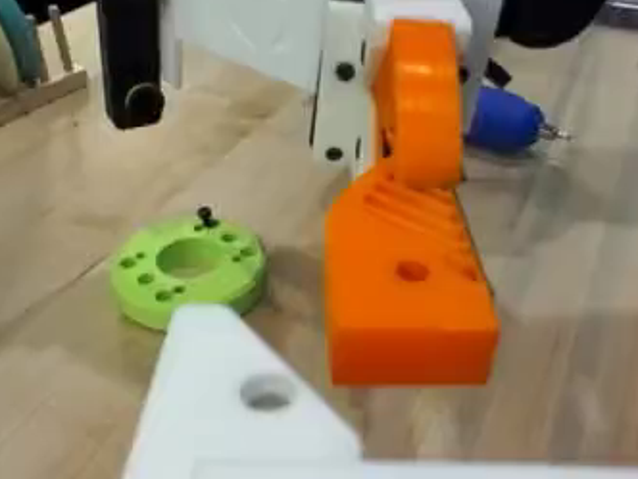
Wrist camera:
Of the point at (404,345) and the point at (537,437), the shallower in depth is the point at (404,345).
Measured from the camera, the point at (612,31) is 77 centimetres away.
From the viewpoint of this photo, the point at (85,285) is 42 centimetres away.
